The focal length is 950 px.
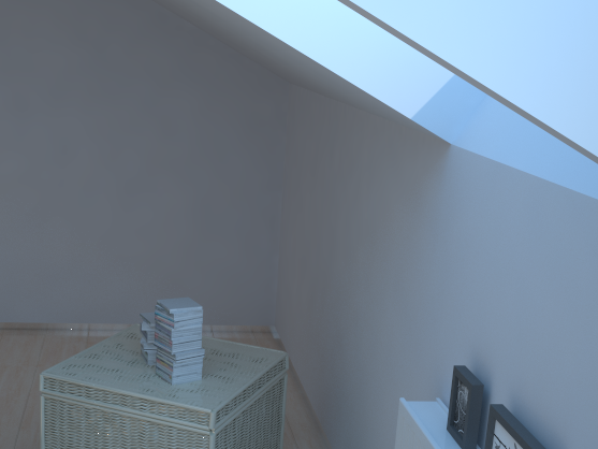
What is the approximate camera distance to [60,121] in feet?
17.6

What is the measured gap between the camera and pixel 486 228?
97.2 inches

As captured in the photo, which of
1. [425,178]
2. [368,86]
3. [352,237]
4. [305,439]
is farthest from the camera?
[305,439]

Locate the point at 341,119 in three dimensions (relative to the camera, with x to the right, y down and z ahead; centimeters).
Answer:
(18, -44, 416)

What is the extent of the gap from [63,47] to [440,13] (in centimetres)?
435

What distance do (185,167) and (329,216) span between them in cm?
146

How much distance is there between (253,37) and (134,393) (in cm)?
131

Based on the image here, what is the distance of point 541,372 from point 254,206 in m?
3.66

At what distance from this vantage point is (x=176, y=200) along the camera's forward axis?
18.3ft

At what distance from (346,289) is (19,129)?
239cm

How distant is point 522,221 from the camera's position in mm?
2257

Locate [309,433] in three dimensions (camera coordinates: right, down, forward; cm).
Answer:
(5, 97, 438)

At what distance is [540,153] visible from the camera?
2242 mm

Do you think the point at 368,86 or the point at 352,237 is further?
the point at 352,237

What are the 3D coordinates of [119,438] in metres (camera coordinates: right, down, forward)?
(-0.66, 0.79, 3.43)

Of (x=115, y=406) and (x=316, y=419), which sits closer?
(x=115, y=406)

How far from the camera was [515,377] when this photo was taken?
2251 mm

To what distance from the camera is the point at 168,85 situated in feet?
17.8

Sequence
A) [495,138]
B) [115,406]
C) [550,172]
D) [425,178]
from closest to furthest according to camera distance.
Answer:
[550,172]
[495,138]
[425,178]
[115,406]

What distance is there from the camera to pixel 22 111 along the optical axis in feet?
17.5

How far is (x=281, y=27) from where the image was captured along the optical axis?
2615mm

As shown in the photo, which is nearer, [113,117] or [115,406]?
[115,406]

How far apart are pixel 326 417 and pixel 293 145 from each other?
5.55 ft
